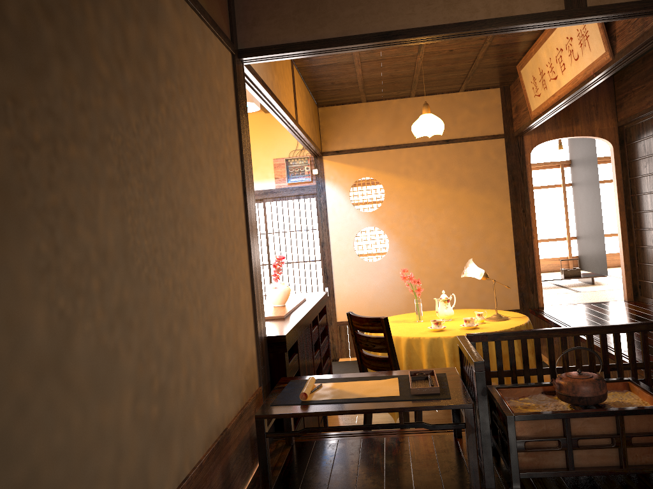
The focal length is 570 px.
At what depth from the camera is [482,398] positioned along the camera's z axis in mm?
2217

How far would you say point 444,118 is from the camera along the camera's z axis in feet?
21.9

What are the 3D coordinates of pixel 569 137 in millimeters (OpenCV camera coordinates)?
(2797, -1050, 6516)

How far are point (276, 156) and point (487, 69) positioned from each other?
2620mm

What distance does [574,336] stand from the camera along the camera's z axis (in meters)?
2.73

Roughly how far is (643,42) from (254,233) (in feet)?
8.16

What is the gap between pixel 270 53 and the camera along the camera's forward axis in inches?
115

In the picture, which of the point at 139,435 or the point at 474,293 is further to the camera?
the point at 474,293

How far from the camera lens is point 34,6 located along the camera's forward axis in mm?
1201

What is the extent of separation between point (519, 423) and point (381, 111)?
5051 millimetres

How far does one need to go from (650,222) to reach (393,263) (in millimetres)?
2782

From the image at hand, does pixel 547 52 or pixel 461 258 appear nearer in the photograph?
pixel 547 52

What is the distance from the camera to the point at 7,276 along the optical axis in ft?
3.42

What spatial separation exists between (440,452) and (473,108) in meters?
4.85

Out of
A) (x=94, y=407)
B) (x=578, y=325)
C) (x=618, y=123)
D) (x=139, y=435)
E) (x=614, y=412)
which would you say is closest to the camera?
(x=94, y=407)

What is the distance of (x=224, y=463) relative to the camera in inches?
84.9

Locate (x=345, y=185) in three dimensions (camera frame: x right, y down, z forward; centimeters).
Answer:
(23, -51, 679)

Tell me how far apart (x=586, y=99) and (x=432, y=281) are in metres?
2.74

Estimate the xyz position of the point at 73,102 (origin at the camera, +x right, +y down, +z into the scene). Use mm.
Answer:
(-592, -293, 1320)

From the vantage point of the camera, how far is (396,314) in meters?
6.72

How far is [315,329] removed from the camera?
171 inches

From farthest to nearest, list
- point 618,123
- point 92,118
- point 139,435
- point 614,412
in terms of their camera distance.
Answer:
point 618,123 → point 614,412 → point 139,435 → point 92,118

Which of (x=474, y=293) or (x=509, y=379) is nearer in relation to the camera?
(x=509, y=379)
